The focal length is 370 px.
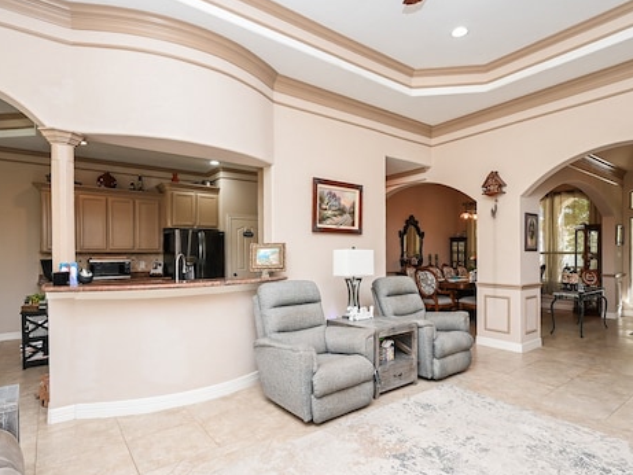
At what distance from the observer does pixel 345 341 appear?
3.30 meters

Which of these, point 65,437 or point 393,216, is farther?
point 393,216

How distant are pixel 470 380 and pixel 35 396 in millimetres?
4186

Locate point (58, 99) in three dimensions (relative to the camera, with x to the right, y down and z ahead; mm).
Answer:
(-1993, -1059, 3013)

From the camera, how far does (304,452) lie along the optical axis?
2393 millimetres

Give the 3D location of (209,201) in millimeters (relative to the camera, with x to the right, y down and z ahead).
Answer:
(-1906, -634, 6799)

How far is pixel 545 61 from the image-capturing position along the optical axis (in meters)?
3.96

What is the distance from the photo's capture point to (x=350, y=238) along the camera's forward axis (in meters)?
4.74

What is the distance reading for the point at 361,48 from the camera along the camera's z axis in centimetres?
401

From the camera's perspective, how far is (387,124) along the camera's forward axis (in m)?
5.22

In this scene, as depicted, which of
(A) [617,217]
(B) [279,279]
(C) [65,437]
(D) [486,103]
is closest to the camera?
(C) [65,437]

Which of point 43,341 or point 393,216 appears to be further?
point 393,216

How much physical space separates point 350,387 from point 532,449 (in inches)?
51.2

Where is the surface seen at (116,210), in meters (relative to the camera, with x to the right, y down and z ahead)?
(-3.24, -0.42, 6.19)

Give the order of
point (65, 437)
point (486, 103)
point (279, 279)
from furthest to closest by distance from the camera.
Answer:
point (486, 103)
point (279, 279)
point (65, 437)

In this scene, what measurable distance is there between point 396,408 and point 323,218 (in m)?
2.24

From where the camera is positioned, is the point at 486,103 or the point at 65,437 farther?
the point at 486,103

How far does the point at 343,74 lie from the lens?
4088 millimetres

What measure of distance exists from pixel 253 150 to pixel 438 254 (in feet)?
20.9

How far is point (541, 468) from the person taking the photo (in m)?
2.15

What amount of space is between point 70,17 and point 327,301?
3499 millimetres

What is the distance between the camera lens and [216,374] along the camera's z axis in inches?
136

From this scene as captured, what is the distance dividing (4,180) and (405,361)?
6.30m
